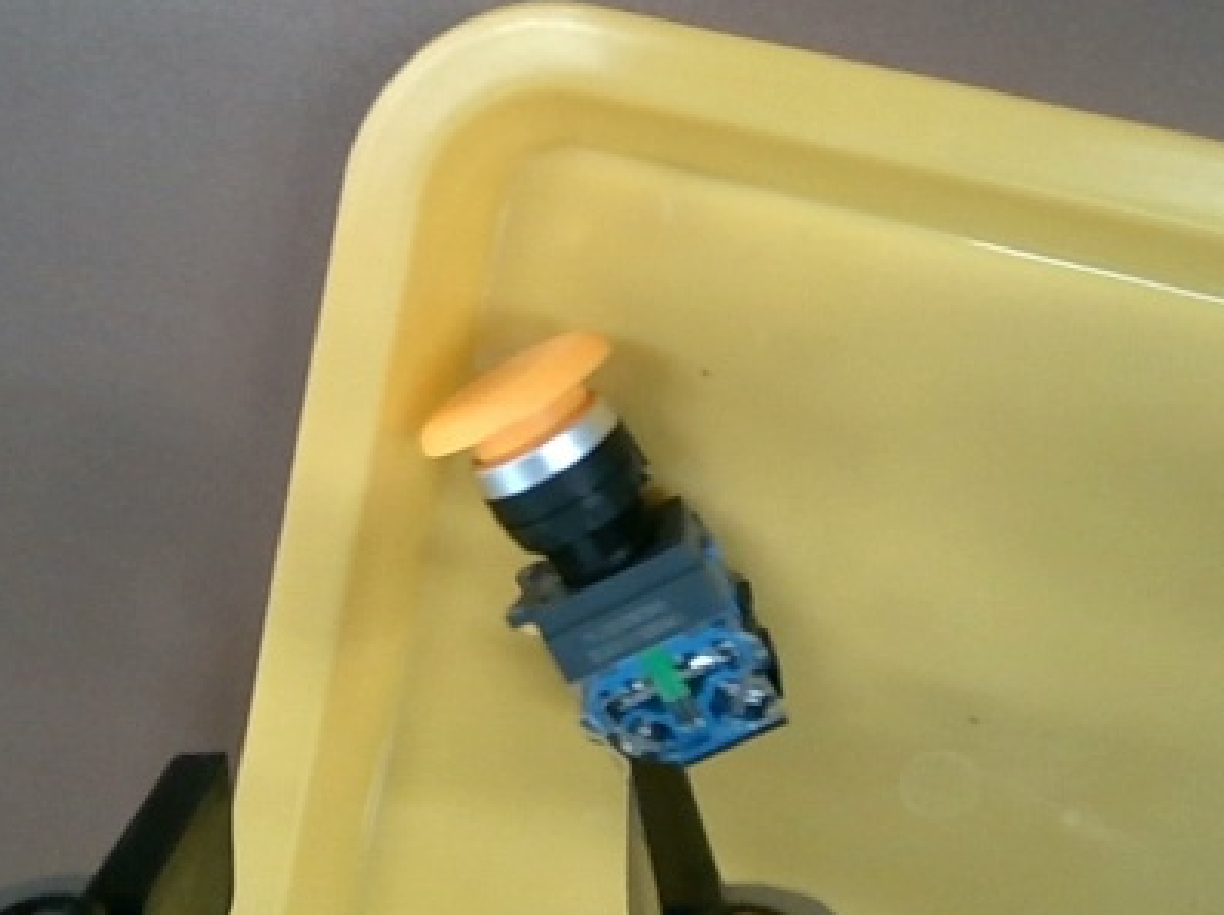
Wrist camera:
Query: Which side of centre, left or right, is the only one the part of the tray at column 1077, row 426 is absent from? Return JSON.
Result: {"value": "left"}
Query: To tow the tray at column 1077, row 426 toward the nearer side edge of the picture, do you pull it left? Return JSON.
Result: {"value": "no"}
